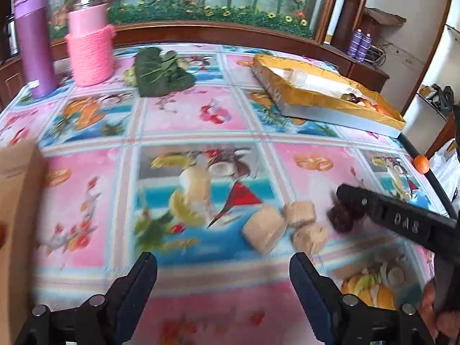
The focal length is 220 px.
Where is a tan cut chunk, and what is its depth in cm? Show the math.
Location: (265, 229)
Edges: (251, 245), (278, 212)
Apparent size = √((278 − 251)² + (245 − 212)²) = 43 px
True size ≈ 3.0 cm
Depth = focal length × true size / apparent size = 220 × 3.0 / 43 = 15.3 cm
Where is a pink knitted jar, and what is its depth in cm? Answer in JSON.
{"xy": [90, 51], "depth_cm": 24.9}
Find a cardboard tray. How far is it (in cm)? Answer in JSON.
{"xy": [297, 102], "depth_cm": 26.8}
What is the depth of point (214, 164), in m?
0.211
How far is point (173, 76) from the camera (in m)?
0.295
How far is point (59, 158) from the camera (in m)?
0.191
